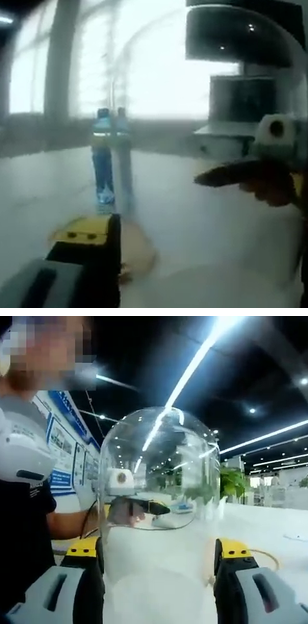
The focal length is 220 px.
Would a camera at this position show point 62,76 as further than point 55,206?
Yes

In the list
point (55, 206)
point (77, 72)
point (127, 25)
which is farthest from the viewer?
point (77, 72)

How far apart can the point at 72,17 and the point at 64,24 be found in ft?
0.57

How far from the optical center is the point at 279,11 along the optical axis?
2.613ft

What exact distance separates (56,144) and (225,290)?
2.69m

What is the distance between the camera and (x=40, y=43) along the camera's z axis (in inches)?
109.70

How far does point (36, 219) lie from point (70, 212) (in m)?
0.09

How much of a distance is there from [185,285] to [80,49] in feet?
8.09

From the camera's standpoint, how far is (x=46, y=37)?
267.6cm

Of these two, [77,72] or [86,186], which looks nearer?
[86,186]

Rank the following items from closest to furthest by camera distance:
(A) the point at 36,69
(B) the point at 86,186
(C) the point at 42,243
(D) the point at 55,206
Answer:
(C) the point at 42,243
(D) the point at 55,206
(B) the point at 86,186
(A) the point at 36,69

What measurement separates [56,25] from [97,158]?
2.96 m

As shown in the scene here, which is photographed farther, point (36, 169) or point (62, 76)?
point (62, 76)

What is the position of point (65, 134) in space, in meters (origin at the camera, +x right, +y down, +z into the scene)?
(-1.038, -0.190, 2.424)

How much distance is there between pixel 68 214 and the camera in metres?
0.46

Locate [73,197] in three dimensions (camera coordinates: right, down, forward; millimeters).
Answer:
(-226, 120, 572)

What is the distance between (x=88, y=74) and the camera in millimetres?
2089

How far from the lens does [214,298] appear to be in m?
0.21

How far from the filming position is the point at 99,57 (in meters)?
1.97

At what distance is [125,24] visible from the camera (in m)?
1.73

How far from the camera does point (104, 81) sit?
1946 millimetres

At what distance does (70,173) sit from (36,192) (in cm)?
24.7

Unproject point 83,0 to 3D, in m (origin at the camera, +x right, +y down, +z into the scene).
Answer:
(-1.000, -1.769, 2.128)
